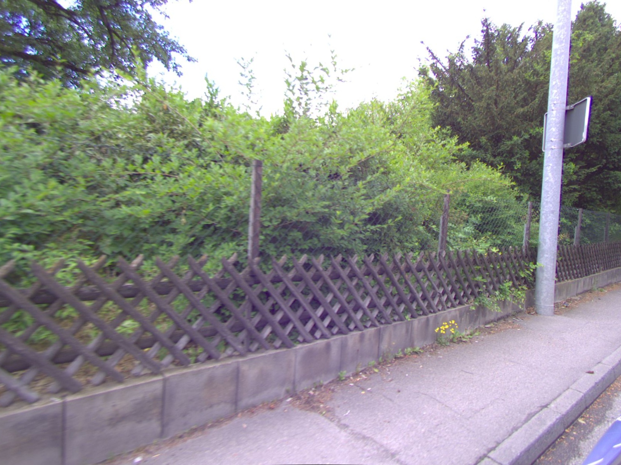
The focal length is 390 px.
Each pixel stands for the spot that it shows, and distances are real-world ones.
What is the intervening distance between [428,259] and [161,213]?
3.07m

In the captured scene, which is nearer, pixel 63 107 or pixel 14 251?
pixel 14 251

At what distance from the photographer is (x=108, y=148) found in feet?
14.6

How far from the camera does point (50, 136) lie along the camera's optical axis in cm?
313

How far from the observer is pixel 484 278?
4.80m

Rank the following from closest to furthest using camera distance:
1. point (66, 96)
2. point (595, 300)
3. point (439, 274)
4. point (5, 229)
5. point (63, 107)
1. point (5, 229)
2. point (66, 96)
3. point (63, 107)
4. point (439, 274)
5. point (595, 300)

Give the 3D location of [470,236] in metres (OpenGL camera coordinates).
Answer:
(2.50, -0.06, -5.97)

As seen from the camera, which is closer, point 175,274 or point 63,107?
point 175,274

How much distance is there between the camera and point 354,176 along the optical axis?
13.4 ft

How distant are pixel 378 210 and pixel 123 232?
2597 mm

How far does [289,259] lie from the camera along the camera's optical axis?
3.36m

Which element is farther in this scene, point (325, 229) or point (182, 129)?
point (182, 129)

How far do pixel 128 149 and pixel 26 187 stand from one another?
1494 millimetres

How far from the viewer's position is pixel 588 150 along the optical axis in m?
10.4

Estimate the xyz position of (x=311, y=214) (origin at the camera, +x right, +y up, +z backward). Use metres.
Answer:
(0.01, 0.16, -3.60)

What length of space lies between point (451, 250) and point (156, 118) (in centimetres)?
404

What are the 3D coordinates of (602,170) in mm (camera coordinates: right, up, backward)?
(7562, 1556, -9780)

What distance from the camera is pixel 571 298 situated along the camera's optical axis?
694 cm

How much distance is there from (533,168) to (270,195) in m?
6.56

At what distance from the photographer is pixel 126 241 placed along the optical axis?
3635mm

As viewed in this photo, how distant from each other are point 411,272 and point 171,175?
8.62ft

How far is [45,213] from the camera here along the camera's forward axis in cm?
281

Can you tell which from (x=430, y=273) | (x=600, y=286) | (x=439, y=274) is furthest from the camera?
(x=600, y=286)
